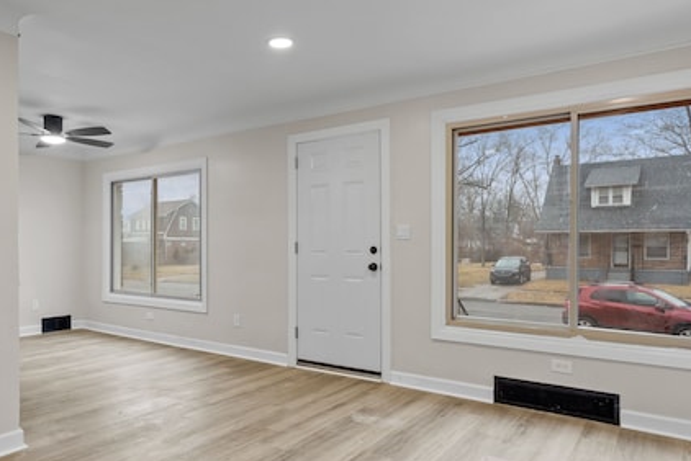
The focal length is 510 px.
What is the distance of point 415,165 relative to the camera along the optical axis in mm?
4171

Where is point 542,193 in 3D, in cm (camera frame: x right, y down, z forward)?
(139, -25, 381)

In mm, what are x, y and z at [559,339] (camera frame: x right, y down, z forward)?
(1429, 742, 3578)

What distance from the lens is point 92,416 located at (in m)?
3.18

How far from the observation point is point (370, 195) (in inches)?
172

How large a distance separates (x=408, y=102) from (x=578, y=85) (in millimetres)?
1215

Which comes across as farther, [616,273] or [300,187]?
[300,187]

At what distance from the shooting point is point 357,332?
441 centimetres

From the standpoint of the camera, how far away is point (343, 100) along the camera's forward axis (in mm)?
4469

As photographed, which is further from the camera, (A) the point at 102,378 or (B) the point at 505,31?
(A) the point at 102,378

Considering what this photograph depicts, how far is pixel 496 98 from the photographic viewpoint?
388cm

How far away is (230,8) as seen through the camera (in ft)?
9.12

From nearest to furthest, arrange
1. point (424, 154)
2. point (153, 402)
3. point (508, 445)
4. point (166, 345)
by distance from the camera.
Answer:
point (508, 445) < point (153, 402) < point (424, 154) < point (166, 345)

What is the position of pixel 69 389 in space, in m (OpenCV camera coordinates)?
(-2.15, 1.25, 3.75)

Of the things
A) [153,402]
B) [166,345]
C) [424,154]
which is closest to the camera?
[153,402]

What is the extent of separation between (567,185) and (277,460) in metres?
2.64

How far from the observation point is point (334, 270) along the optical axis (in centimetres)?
455

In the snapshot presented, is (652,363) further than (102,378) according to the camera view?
No

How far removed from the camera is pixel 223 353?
203 inches

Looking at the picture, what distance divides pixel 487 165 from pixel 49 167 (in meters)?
5.40

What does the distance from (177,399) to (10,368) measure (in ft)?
4.09

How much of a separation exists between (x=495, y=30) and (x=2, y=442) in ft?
11.9

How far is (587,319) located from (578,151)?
1.14 m
